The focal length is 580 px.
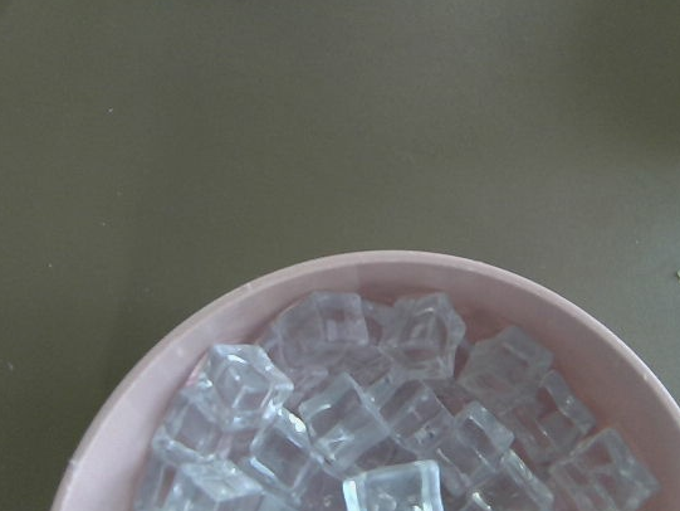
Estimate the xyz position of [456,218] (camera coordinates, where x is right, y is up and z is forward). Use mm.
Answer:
(56, 18, 276)

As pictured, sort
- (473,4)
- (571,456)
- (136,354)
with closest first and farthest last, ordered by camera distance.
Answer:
(571,456) → (136,354) → (473,4)

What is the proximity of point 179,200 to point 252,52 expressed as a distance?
80mm

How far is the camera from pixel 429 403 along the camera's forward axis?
0.21 metres

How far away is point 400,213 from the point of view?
0.28 metres

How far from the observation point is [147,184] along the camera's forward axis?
0.895ft

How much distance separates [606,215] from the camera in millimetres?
277

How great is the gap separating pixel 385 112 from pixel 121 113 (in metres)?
0.12

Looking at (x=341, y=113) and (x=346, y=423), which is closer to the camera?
(x=346, y=423)

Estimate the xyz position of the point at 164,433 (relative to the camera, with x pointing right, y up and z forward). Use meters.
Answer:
(-0.061, -0.062, 0.205)

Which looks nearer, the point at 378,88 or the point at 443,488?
the point at 443,488

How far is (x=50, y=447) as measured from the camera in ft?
0.85

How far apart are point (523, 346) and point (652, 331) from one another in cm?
10.6

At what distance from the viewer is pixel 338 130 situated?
0.28m

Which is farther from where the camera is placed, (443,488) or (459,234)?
(459,234)

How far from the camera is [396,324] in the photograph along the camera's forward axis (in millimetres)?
207

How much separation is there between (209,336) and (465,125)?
0.541ft

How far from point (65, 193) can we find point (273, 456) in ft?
0.51

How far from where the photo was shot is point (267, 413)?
0.20 m

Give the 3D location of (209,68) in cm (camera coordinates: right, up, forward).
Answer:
(-6.3, 9.0, 27.9)

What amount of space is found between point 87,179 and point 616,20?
27.0cm

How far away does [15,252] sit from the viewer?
10.55 inches

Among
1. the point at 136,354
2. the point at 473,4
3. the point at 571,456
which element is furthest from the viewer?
the point at 473,4
